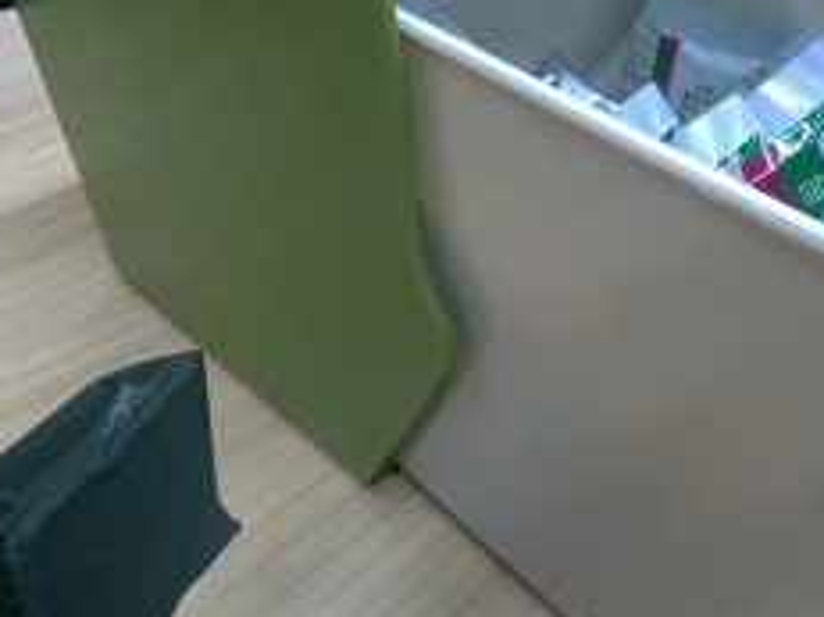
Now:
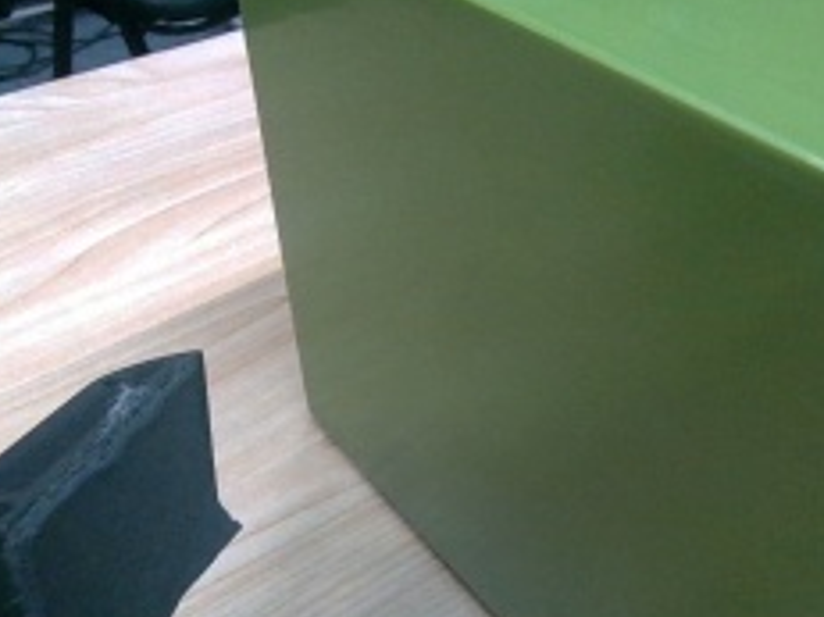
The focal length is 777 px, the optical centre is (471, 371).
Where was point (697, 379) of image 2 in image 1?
[256, 76]
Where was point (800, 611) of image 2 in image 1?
[355, 240]
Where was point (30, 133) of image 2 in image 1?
out of view
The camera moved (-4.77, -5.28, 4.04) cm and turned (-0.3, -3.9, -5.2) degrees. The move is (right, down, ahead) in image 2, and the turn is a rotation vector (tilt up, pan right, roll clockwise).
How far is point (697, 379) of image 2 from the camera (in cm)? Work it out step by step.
Match in image 1: (256, 76)
Lens distortion: small
Corrected for the turn = (256, 76) rotated by (0.3, 3.9, 5.2) degrees = (339, 60)
Shift in x = 339 - 697 = -358 px
Pixels from centre = 339 - 471 = -132 px
Depth = (focal length * move right - pixels from centre * move ahead) / shift = (777 * (-4.77) - (-132) * 4.04) / (-358) = (-3706.29 - (-533.28)) / (-358) = -3173.01 / (-358) = 8.9 cm
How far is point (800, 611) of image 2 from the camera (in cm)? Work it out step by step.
Match in image 1: (355, 240)
Lens distortion: small
Corrected for the turn = (355, 240) rotated by (0.3, 3.9, 5.2) degrees = (421, 229)
Shift in y = 229 - 611 = -382 px
Pixels from centre = 229 - 371 = -142 px
Depth = (focal length * move down - pixels from centre * move ahead) / shift = (777 * (-5.28) - (-142) * 4.04) / (-382) = (-4102.56 - (-573.68)) / (-382) = -3528.88 / (-382) = 9.2 cm
